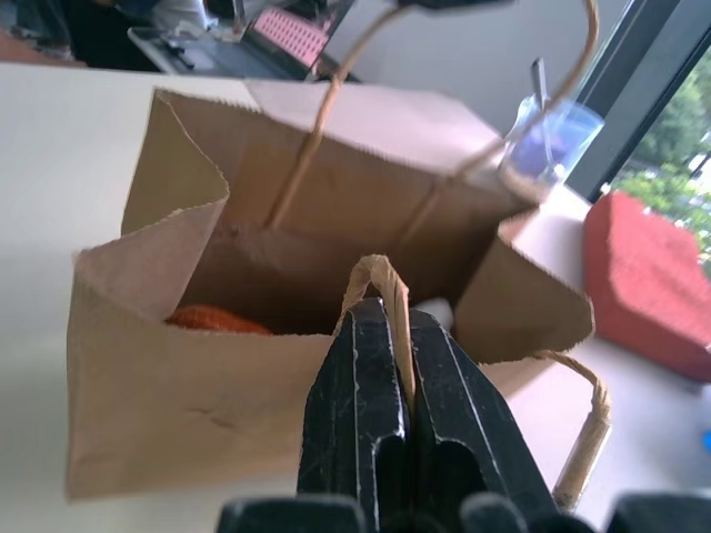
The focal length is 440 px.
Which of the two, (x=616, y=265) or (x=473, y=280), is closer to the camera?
(x=473, y=280)

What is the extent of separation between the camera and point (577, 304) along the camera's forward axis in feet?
0.672

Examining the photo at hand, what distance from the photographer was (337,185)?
9.06 inches

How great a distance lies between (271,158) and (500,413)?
176 millimetres

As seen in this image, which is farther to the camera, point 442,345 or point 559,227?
point 559,227

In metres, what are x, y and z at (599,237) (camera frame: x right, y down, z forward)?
(0.260, -0.029, 0.461)

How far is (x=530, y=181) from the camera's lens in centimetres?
56.0

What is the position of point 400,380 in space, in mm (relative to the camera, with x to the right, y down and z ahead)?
(7, 17, 66)

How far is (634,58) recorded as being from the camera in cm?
76.3

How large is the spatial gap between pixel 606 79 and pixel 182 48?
2.714ft

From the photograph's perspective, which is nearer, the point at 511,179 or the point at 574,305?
the point at 574,305

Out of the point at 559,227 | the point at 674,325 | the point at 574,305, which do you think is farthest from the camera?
the point at 559,227

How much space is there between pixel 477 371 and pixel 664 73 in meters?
1.075

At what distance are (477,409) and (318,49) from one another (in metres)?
1.038

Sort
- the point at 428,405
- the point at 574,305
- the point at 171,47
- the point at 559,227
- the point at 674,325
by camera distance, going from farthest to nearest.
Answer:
1. the point at 171,47
2. the point at 559,227
3. the point at 674,325
4. the point at 574,305
5. the point at 428,405

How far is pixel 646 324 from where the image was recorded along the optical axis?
0.356 m

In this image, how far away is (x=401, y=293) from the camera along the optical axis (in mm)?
75

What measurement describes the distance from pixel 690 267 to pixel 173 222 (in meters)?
0.495

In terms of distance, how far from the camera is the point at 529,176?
1.830 ft

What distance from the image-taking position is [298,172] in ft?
0.717

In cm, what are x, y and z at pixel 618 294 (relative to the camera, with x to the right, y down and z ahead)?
(21.9, 2.5, 36.0)

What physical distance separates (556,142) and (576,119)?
70 millimetres

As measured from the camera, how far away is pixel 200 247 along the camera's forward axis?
128 mm
